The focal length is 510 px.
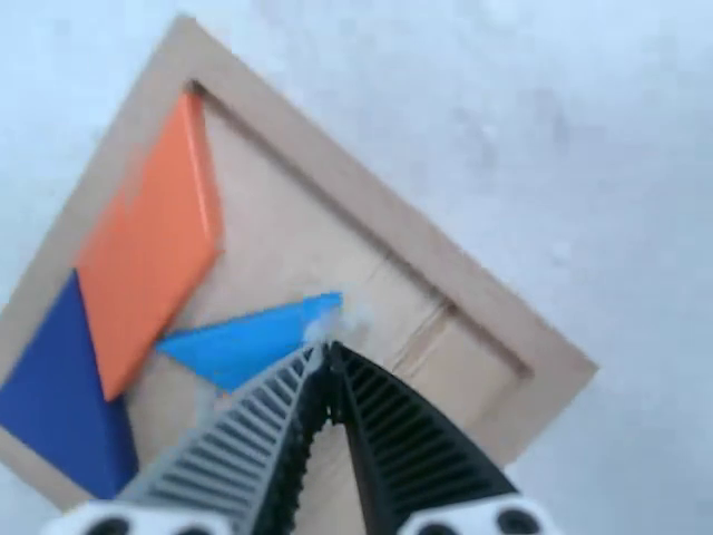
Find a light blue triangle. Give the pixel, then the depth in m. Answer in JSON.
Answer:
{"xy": [251, 340], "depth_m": 0.119}

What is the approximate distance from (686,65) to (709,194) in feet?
0.091

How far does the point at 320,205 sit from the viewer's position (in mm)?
115

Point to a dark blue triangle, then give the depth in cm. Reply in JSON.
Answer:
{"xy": [56, 390], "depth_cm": 12.4}

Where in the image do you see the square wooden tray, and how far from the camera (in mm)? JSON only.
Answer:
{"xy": [368, 205], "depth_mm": 113}

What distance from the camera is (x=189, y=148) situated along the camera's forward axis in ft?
0.361

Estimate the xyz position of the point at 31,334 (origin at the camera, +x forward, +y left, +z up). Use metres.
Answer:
(0.124, 0.076, -0.018)

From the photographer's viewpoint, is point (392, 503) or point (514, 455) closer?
point (392, 503)

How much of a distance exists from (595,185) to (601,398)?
51mm

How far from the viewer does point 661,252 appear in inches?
4.45

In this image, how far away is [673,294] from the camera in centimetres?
11.5

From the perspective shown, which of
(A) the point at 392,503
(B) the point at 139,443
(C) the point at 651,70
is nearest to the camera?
(A) the point at 392,503

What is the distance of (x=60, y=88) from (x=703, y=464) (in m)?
0.176

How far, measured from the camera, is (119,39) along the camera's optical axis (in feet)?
0.361

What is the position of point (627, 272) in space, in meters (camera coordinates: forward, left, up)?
(0.115, -0.064, -0.003)

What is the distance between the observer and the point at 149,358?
12.7 cm

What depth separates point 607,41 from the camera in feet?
0.338

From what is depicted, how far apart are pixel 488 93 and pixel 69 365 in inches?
4.51

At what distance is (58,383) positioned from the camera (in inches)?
4.86

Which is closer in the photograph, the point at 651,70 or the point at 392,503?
the point at 392,503

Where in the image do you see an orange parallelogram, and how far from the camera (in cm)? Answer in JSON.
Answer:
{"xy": [150, 239], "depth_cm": 11.5}
